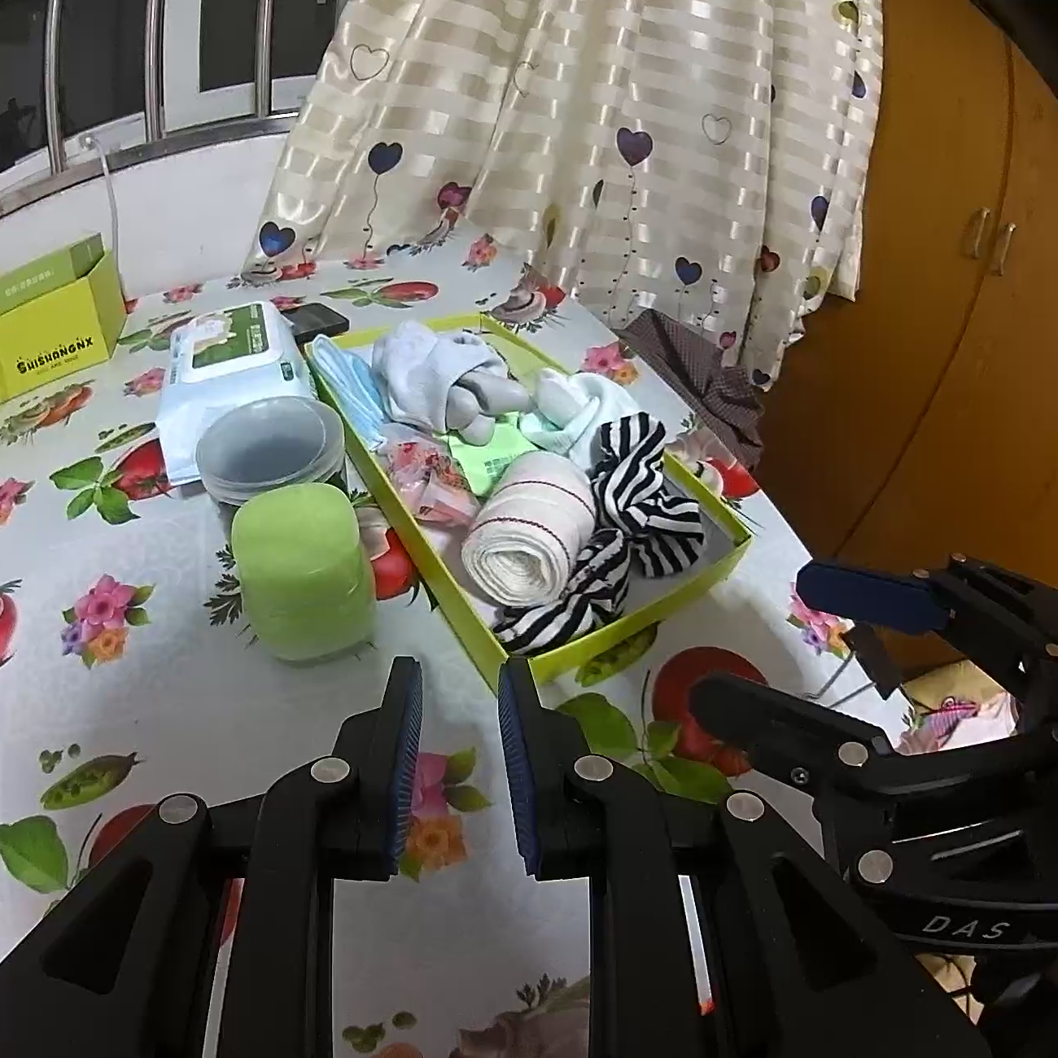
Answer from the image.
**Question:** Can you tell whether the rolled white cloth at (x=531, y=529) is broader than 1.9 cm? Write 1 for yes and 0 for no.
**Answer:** 1

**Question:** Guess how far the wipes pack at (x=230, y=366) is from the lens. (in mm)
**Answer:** 252 mm

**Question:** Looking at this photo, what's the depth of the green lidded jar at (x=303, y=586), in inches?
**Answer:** 6.5 in

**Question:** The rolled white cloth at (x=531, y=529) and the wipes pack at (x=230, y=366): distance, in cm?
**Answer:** 19.4 cm

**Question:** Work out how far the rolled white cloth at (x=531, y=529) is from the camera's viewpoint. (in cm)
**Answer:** 19.0 cm

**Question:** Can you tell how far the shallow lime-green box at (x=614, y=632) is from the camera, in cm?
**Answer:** 19.9 cm

